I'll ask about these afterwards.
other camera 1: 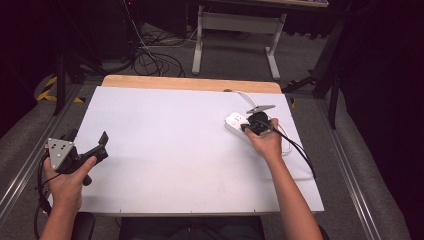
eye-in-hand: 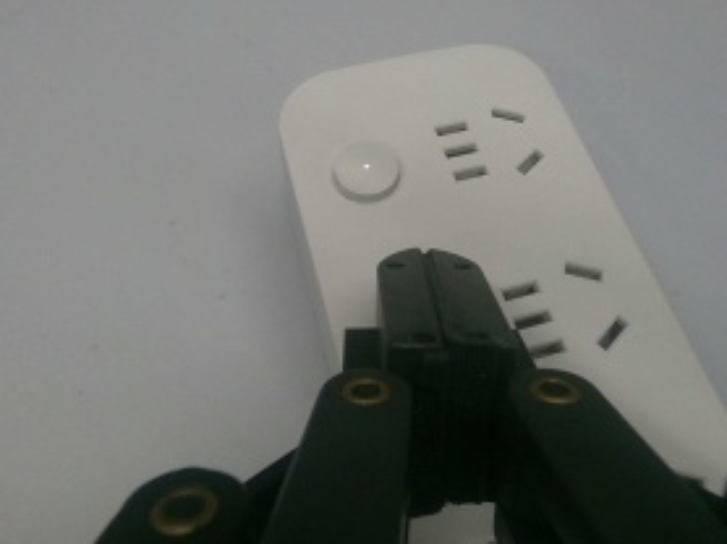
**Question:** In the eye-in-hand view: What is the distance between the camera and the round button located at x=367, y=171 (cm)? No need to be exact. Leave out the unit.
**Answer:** 13

